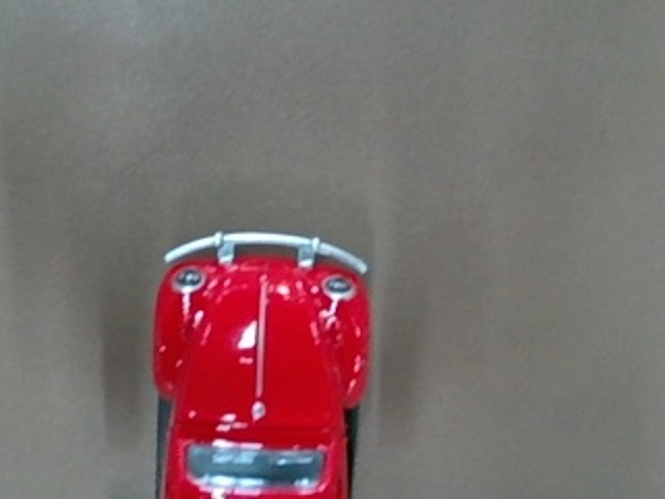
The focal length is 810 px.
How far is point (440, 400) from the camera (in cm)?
18.4
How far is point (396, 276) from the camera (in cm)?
18.0
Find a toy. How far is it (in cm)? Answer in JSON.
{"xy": [262, 332], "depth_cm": 15.7}
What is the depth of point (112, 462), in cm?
18.4
